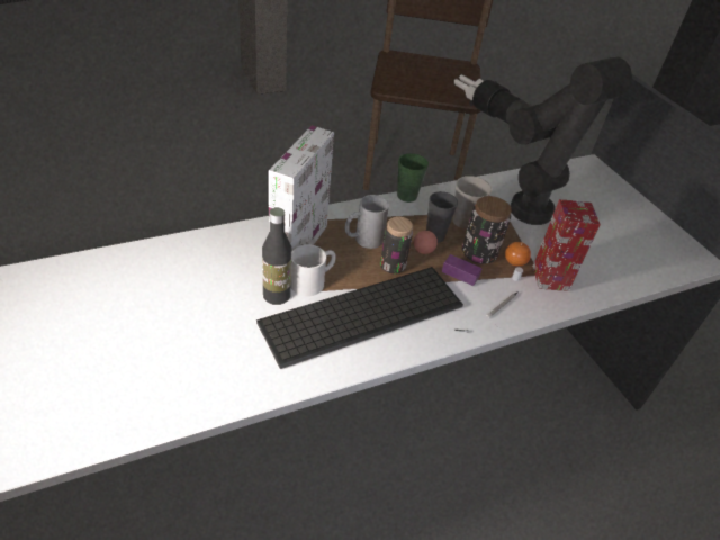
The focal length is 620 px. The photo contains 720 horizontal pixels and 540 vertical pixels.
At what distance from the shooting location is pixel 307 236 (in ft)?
4.633

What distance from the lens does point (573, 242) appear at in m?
1.339

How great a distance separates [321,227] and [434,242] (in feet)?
0.901

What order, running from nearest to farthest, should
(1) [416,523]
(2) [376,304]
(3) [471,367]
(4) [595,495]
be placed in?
(2) [376,304] < (1) [416,523] < (4) [595,495] < (3) [471,367]

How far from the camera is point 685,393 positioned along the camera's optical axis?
204.6 centimetres

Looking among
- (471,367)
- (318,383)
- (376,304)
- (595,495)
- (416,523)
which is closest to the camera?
(318,383)

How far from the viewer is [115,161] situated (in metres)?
2.669

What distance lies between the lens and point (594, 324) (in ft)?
6.784

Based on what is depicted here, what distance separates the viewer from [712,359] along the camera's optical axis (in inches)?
85.31

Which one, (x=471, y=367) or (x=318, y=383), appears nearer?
(x=318, y=383)

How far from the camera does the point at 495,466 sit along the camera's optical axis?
1.783 meters

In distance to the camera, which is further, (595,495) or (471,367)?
(471,367)

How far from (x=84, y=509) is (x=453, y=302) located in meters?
1.084

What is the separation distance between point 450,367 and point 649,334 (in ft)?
2.008

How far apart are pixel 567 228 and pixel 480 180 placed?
308 millimetres

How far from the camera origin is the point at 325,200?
4.759 ft

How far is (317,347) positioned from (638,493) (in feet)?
3.734

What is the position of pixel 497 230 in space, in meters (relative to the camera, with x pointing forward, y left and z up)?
(1.405, -0.314, 0.091)

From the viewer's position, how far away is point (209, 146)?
2.819m

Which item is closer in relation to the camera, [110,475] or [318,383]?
[318,383]

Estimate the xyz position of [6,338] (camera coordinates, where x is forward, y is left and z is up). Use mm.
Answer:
(1194, 685, -132)

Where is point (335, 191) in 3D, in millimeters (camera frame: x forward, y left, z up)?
(2664, 104, 338)

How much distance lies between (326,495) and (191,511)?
1.162 feet
